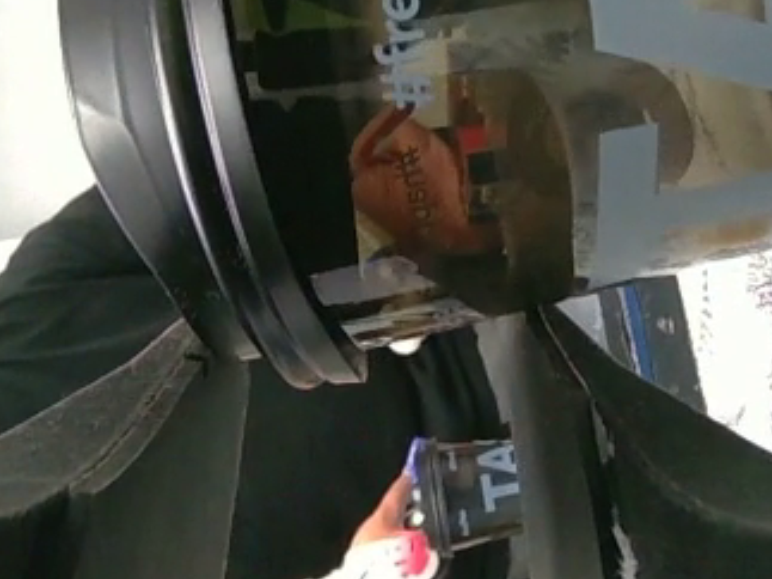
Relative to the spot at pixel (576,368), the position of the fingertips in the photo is higher.
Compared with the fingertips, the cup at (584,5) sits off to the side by 2.2 centimetres to the right.
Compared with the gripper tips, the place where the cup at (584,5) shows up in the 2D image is higher.
